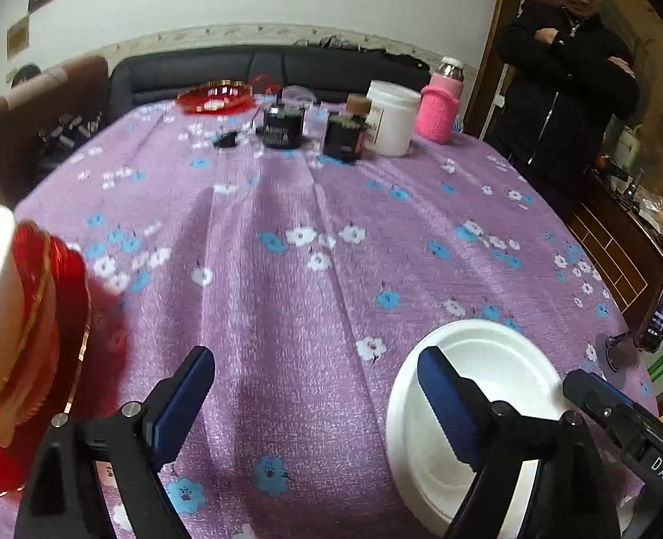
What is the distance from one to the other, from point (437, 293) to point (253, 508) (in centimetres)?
21.1

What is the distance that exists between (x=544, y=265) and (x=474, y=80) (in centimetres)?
178.6

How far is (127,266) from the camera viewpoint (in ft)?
0.635

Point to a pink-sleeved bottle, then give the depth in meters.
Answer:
(440, 107), 0.463 meters

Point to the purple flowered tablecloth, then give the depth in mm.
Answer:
[317,258], 237 mm

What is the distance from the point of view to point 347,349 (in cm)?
18.1

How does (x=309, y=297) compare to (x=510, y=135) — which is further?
(x=510, y=135)

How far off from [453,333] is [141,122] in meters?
0.602

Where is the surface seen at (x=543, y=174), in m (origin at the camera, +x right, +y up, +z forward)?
(0.610, 0.268, 0.613)

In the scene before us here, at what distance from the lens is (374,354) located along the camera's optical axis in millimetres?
186

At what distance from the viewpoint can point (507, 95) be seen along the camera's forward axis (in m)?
0.639

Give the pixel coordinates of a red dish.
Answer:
(215, 94)

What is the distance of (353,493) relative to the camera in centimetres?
12.0

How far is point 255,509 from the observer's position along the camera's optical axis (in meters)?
0.104

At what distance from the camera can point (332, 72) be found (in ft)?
3.866

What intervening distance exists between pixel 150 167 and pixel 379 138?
332 mm

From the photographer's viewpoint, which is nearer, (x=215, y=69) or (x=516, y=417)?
(x=516, y=417)

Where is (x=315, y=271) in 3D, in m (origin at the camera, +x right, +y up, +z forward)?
(-0.013, -0.002, 0.226)

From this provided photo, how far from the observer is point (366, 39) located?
3.985 ft

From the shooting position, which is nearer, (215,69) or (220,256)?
(220,256)

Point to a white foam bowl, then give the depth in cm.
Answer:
(518, 371), 15.3 cm

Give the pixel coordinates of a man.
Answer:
(566, 74)

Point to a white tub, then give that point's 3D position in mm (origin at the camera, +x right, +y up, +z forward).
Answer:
[391,115], at (91, 225, 369)
